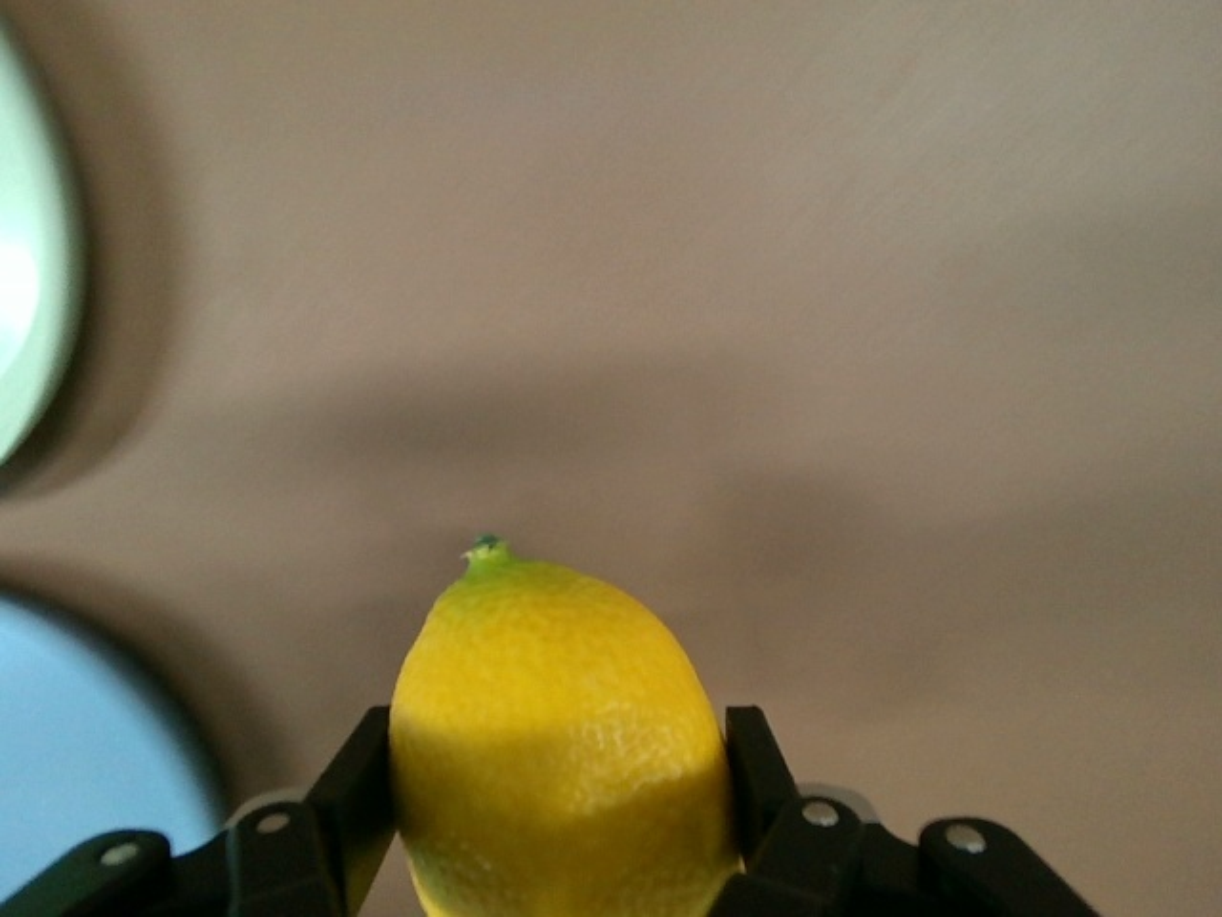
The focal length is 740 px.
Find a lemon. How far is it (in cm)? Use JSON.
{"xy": [562, 772], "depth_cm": 11.7}
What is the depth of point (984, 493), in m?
0.210
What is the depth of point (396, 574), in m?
0.237
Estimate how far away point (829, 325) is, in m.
0.204
